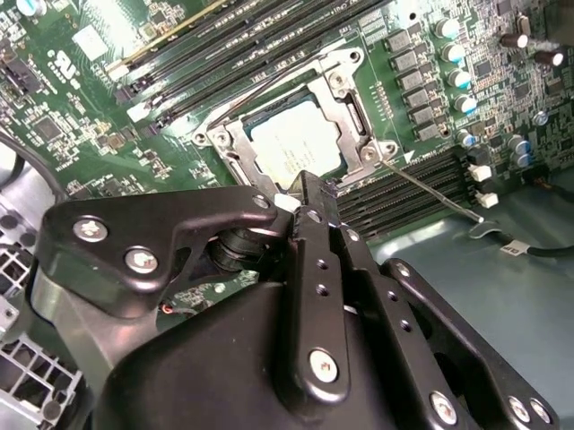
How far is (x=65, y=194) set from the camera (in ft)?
0.687

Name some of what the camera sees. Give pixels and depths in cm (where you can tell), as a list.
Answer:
- cpu cover (356, 107): 19.2 cm
- thin wire locking lever (436, 194)

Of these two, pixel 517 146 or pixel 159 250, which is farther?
pixel 517 146

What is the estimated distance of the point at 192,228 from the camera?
0.089m

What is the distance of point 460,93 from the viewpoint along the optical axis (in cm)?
19.0

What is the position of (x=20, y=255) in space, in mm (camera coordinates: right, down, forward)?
(-170, 27, 225)

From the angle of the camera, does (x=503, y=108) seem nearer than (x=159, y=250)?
No

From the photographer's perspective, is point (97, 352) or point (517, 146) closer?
point (97, 352)

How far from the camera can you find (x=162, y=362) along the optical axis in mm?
57

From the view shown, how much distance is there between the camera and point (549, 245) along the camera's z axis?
0.183 meters

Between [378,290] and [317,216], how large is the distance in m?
0.040

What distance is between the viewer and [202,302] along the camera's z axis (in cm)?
27.0

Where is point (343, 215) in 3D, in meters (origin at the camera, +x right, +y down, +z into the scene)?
(0.037, 0.002, 0.228)

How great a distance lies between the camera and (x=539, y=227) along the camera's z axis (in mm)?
195

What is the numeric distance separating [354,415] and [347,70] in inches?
6.37

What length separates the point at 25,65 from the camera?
0.594 ft

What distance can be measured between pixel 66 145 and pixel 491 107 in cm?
24.2

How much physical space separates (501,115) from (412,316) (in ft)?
0.530
